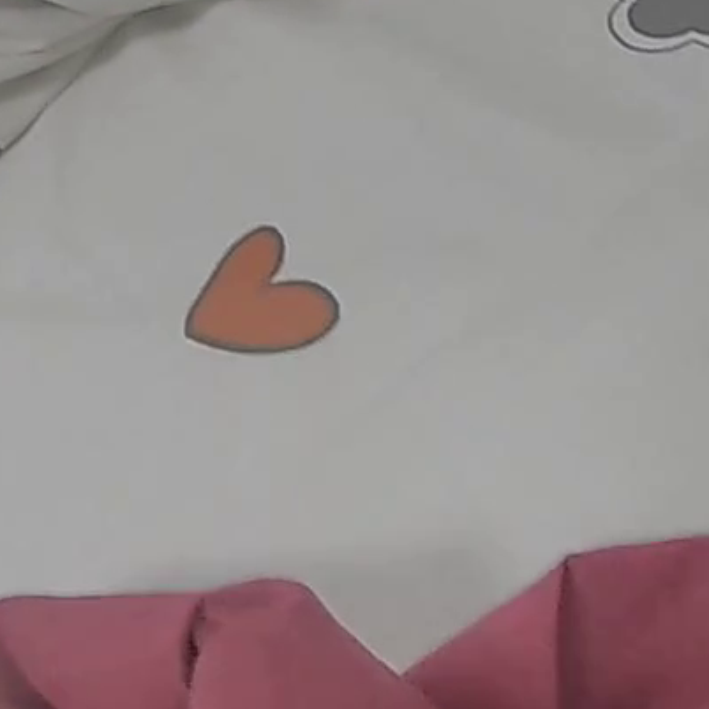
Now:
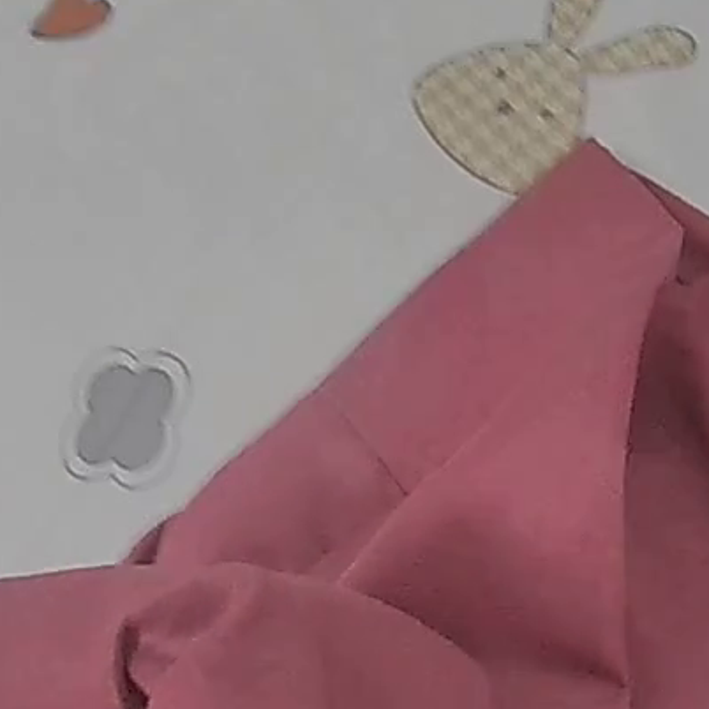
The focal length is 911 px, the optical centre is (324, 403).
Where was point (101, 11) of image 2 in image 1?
[314, 306]
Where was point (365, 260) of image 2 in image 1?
out of view
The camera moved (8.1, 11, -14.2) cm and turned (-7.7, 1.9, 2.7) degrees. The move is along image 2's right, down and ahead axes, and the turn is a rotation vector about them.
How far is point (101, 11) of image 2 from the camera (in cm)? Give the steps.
Match in image 1: (314, 306)
Lens distortion: too large to triangulate
Depth ~ 35.1 cm
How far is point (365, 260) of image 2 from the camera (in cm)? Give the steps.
Match in image 1: out of view, so can't triangulate
Depth ~ 26.6 cm
